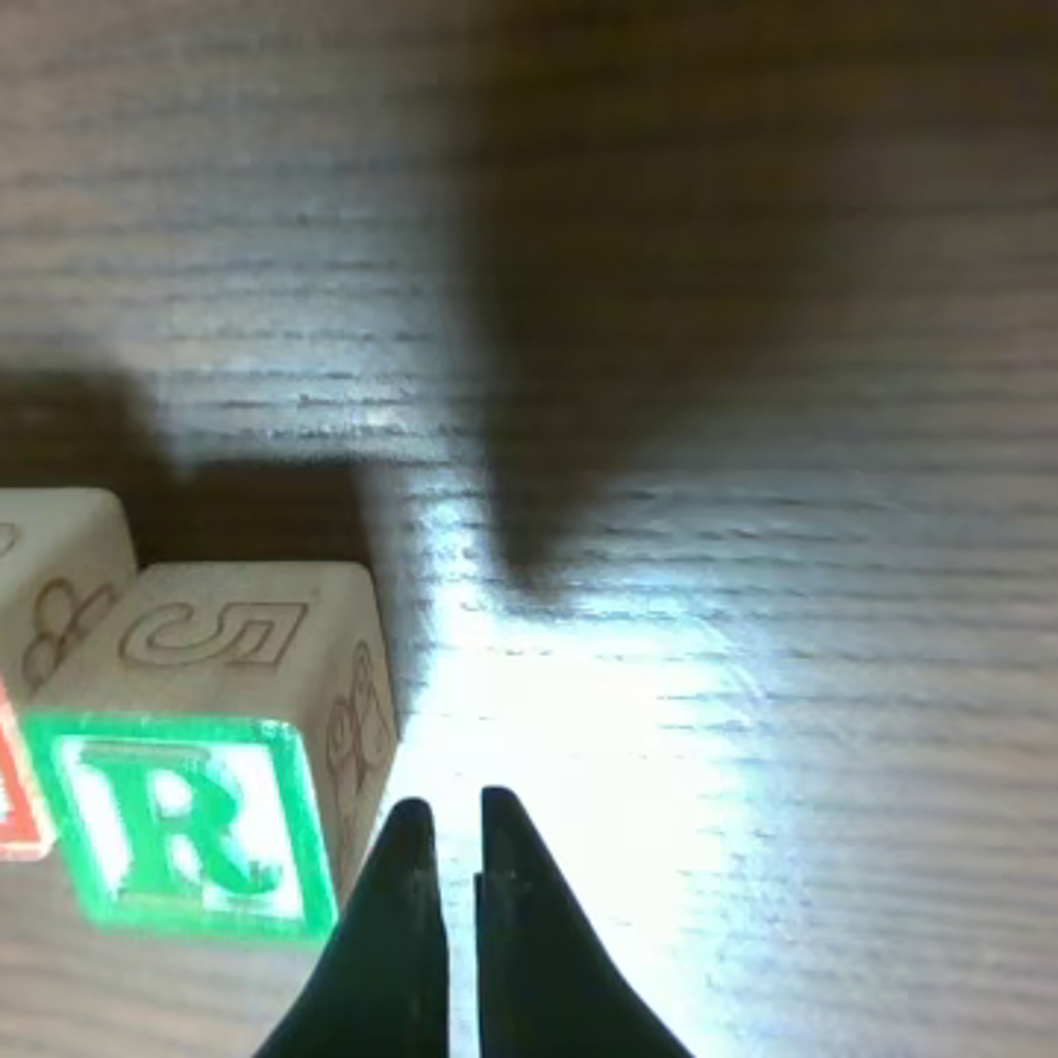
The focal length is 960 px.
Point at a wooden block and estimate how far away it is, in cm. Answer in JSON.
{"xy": [213, 730], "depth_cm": 9.0}
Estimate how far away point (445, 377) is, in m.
0.102
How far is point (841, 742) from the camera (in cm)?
11.3
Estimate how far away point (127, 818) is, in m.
0.096
